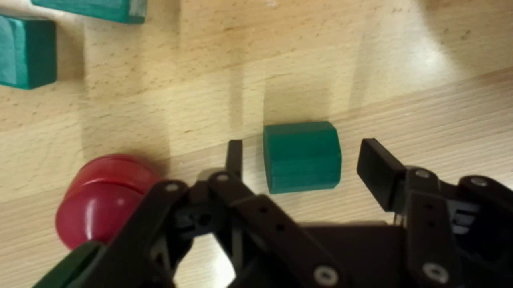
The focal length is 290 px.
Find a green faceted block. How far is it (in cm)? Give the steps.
Location: (302, 170)
Endpoints: (299, 122), (305, 190)
Size in the image = √((305 - 299)² + (190 - 122)²) = 68 px
Real size ≈ 3.8 cm
Depth = focal length × real size / size in the image = 290 × 3.8 / 68 = 16.2 cm
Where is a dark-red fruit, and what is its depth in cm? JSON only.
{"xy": [100, 196], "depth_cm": 13.8}
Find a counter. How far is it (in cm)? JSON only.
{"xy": [192, 91], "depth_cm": 16.8}
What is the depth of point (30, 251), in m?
0.205
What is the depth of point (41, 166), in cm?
18.0
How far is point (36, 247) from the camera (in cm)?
20.3
